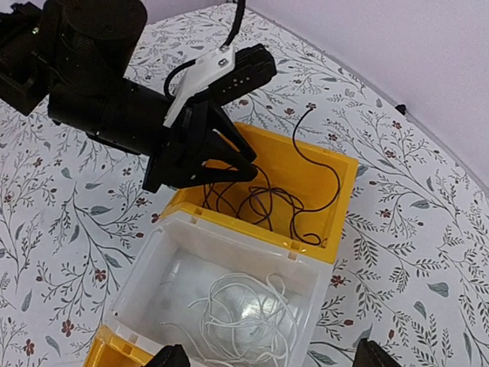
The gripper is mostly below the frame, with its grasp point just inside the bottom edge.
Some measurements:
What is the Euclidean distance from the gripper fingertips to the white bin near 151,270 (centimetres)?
roughly 21.3 centimetres
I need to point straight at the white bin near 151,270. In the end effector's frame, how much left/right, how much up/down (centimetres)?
11.3 centimetres to the left, 8.5 centimetres down
